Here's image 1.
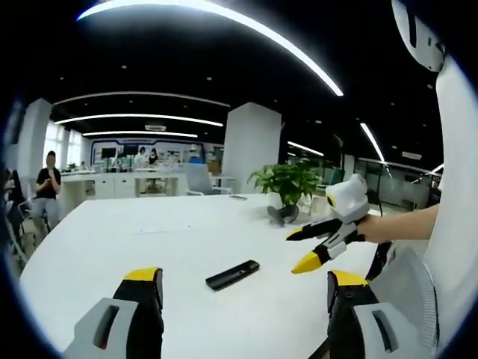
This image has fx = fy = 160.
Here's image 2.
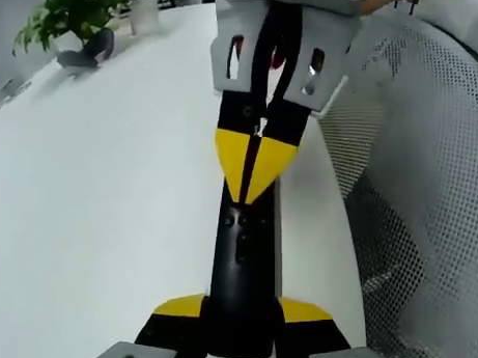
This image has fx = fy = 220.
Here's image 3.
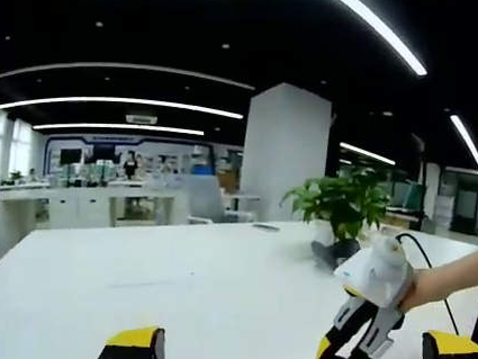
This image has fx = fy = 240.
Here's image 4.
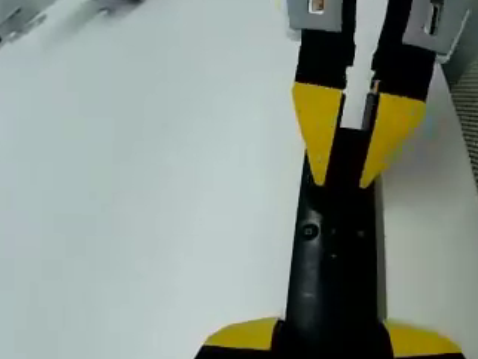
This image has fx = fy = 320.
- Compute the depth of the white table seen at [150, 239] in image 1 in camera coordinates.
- About 0.45 m
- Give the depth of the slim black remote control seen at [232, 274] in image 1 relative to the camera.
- About 0.34 m
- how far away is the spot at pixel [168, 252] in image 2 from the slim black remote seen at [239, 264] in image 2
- About 0.05 m
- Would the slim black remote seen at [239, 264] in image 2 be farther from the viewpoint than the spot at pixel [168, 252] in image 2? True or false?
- False
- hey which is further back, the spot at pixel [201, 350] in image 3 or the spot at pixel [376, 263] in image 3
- The spot at pixel [201, 350] in image 3
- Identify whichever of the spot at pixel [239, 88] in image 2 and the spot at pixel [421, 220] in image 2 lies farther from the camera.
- The spot at pixel [421, 220] in image 2
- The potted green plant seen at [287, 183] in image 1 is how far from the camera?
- About 0.78 m
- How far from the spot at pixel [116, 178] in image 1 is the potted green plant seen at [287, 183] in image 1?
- About 2.46 m
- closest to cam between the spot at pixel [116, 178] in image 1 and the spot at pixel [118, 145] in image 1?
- The spot at pixel [116, 178] in image 1
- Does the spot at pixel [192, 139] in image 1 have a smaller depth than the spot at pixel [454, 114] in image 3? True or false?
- False
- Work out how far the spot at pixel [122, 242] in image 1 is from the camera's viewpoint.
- About 0.38 m
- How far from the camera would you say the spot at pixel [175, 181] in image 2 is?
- About 0.18 m
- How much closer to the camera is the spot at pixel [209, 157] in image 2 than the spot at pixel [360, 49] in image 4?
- 0.04 m
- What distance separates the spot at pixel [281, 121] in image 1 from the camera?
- About 3.50 m
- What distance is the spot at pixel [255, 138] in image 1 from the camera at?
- About 3.07 m
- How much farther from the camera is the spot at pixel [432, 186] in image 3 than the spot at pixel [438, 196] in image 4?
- 3.34 m
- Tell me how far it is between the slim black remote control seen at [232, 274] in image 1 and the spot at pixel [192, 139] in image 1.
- About 5.13 m
